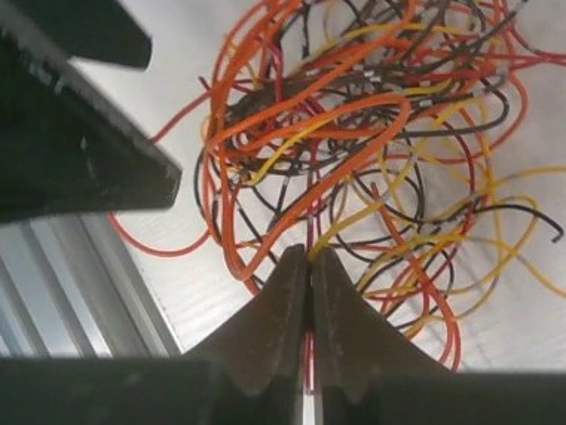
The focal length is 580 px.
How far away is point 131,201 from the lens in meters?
0.14

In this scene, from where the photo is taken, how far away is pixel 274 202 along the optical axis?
0.24 metres

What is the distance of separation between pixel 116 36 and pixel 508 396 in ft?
0.65

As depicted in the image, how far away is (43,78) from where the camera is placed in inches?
4.53

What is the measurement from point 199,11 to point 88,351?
0.573 ft

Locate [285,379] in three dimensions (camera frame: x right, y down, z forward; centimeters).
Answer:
(0.0, 2.1, 7.3)

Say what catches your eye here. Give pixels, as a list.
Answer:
- cables (370,89)

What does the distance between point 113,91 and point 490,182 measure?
0.17 m

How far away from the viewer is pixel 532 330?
0.20 m

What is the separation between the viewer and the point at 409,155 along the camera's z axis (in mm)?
205

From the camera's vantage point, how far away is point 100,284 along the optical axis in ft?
0.94

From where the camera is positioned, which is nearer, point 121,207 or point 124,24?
point 121,207

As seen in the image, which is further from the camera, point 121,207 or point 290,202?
point 290,202

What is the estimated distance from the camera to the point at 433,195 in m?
0.21

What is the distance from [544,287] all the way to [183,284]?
15.2 cm

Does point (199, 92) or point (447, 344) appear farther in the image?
point (199, 92)

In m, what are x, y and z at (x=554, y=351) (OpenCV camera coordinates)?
(0.096, 0.049, 0.200)

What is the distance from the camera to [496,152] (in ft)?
0.65
